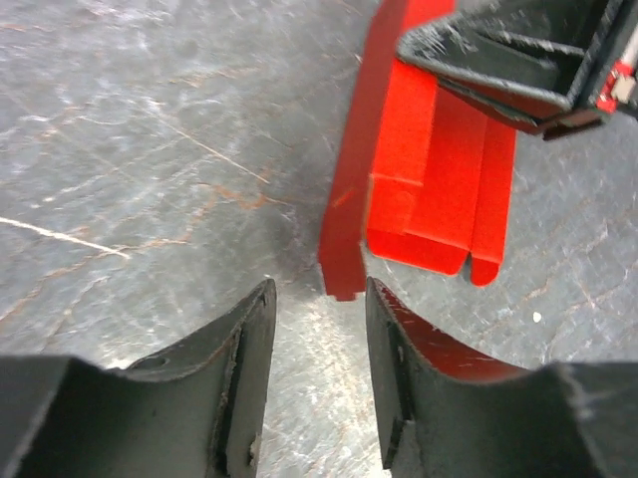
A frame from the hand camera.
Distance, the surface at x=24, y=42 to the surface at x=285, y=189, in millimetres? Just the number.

163

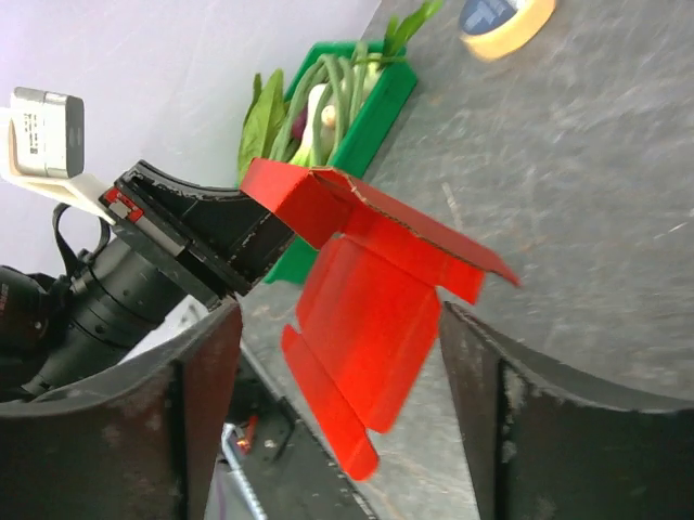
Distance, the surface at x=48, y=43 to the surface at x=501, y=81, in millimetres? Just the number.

594

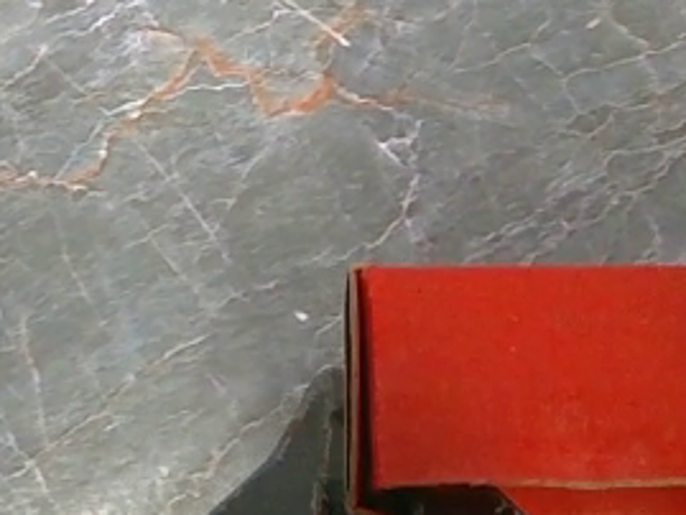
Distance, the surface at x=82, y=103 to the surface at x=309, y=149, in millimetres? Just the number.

46

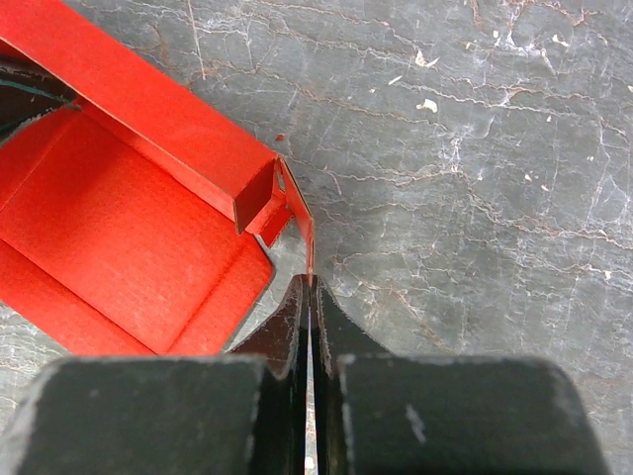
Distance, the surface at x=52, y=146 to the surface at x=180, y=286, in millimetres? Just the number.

101

